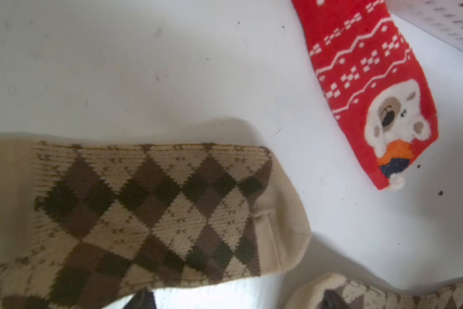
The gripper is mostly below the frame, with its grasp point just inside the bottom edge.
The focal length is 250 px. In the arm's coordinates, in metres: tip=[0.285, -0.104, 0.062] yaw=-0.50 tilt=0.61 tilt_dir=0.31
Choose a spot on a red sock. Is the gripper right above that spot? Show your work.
Red sock: pixel (365, 64)
Spot straight below the gripper: (203, 257)
Error right in the image ≈ 0.101 m
Error up in the image ≈ 0.104 m
Image right, in the arm's axes = (cos(yaw), sin(yaw)) = (cos(-0.50), sin(-0.50)) = (0.878, -0.479)
Image up, in the arm's axes = (-sin(yaw), cos(yaw)) = (0.479, 0.878)
Move = error right × image right + error up × image up = 0.101 × (0.878, -0.479) + 0.104 × (0.479, 0.878) = (0.138, 0.043) m
Target = tip + move = (0.285, -0.104) + (0.138, 0.043) = (0.423, -0.061) m
Distance to move = √(0.138² + 0.043²) = 0.145 m
Lined up (within 0.02 m)? 0.145 ≥ 0.02, so no
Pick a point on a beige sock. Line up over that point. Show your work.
Beige sock: pixel (29, 228)
Spot straight below the gripper: (203, 257)
Error right in the image ≈ -0.075 m
Error up in the image ≈ 0.024 m
Image right, in the arm's axes = (cos(yaw), sin(yaw)) = (cos(-0.50), sin(-0.50)) = (0.878, -0.479)
Image up, in the arm's axes = (-sin(yaw), cos(yaw)) = (0.479, 0.878)
Move = error right × image right + error up × image up = -0.075 × (0.878, -0.479) + 0.024 × (0.479, 0.878) = (-0.054, 0.057) m
Target = tip + move = (0.285, -0.104) + (-0.054, 0.057) = (0.231, -0.047) m
Distance to move = √((-0.054)² + 0.057²) = 0.079 m
Already lined up (within 0.02 m)? 0.079 ≥ 0.02, so no
